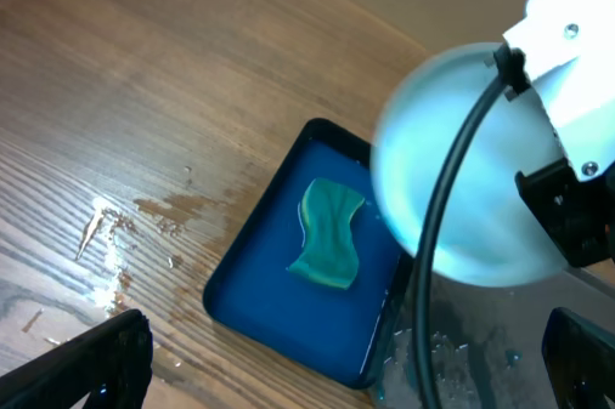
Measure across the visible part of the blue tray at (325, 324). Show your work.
Actual size ≈ 19.3 cm
Opposite edges: (253, 211), (405, 287)
Size in the image = √((405 - 253)² + (287 - 211)²) = 170 px
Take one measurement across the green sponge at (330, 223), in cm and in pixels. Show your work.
Actual size ≈ 11.6 cm
Opposite edges: (320, 283), (338, 184)
Size in the image = √((338 - 320)² + (283 - 184)²) = 101 px
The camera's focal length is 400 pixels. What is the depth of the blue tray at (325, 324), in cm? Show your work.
Distance from the camera = focal length × actual size / size in the image = 400 × 19.3 / 170 = 45.4 cm
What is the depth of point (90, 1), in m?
0.497
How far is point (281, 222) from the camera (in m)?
0.447
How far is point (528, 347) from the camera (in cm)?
48.9
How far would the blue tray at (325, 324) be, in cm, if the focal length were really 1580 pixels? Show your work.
Distance from the camera = focal length × actual size / size in the image = 1580 × 19.3 / 170 = 179.4 cm
